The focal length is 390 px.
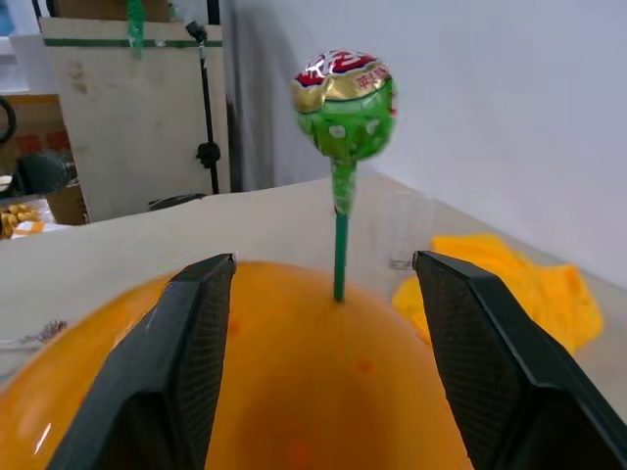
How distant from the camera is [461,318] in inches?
2.99

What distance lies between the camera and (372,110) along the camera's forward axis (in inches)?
4.01

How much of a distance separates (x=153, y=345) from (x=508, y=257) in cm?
45.0

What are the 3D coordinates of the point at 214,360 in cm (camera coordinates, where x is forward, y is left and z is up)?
(7.9, 1.9, -2.6)

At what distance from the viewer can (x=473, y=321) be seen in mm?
71

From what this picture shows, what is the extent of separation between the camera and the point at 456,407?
78 mm

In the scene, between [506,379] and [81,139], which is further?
[81,139]

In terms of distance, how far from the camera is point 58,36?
862 mm

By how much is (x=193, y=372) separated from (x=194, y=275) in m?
0.022

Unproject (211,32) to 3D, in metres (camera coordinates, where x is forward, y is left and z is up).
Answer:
(1.040, 0.264, 0.549)

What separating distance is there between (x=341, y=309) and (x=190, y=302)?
0.062 m

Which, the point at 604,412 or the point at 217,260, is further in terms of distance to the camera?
the point at 217,260

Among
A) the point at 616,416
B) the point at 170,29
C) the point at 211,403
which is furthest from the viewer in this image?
the point at 170,29

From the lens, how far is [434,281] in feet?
0.306

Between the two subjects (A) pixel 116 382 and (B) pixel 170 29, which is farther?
(B) pixel 170 29

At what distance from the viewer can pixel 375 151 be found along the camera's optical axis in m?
0.106

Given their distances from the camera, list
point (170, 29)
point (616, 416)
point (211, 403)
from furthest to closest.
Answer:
point (170, 29) → point (211, 403) → point (616, 416)

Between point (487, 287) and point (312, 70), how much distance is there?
0.071 metres

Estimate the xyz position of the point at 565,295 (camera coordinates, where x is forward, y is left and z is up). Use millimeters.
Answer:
(391, -264, -62)

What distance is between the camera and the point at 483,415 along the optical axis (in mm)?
68

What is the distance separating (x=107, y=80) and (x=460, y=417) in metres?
1.115

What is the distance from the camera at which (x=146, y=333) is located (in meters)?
0.065
